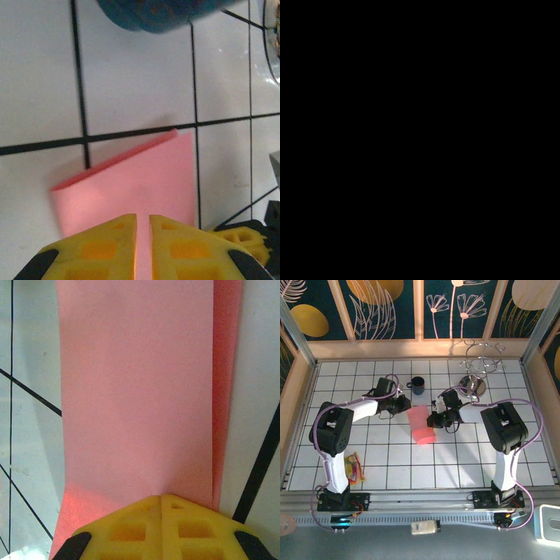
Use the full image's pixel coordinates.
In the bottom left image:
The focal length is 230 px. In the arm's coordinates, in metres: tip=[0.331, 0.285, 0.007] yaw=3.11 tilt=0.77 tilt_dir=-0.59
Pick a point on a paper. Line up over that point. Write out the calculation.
Paper: at (133, 397)
Spot straight below the gripper: (162, 506)
Offset right in the picture ≈ -0.012 m
Offset up in the picture ≈ 0.045 m
Picture right, in the arm's axes = (cos(yaw), sin(yaw)) = (cos(3.11), sin(3.11)) = (-1.000, 0.032)
Picture up, in the arm's axes = (-sin(yaw), cos(yaw)) = (-0.032, -1.000)
Move = offset right · picture right + offset up · picture up = -0.012 · (-1.000, 0.032) + 0.045 · (-0.032, -1.000) = (0.011, -0.045) m
New position = tip + move = (0.331, 0.285) + (0.011, -0.045) = (0.342, 0.240) m
Distance to move = √(0.011² + (-0.045)²) = 0.046 m
Already lined up (within 0.02 m)? 0.046 ≥ 0.02, so no
